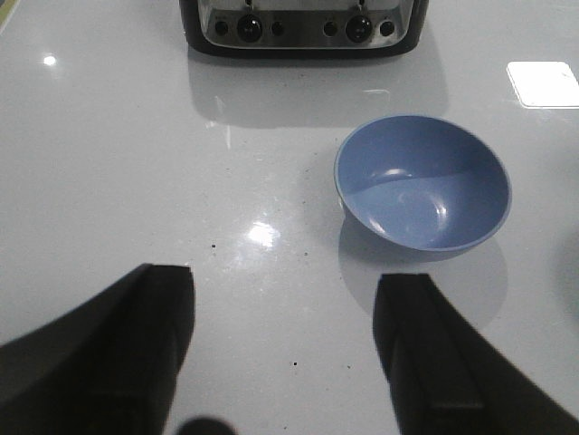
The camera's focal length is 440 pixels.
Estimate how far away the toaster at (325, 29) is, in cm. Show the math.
Real size ~ 25.6 cm
Opposite edges: (185, 29), (422, 29)
Size in pixels = 422 - 185 = 237 px
Depth = focal length * real size / size in pixels = 440 * 25.6 / 237 = 47.5 cm
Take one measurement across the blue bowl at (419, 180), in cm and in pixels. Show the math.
Real size ~ 13.3 cm
Opposite edges: (336, 183), (508, 183)
Size in pixels = 508 - 336 = 172 px
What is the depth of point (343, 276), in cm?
35.9
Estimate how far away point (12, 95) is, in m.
0.483
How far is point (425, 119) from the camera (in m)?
0.388
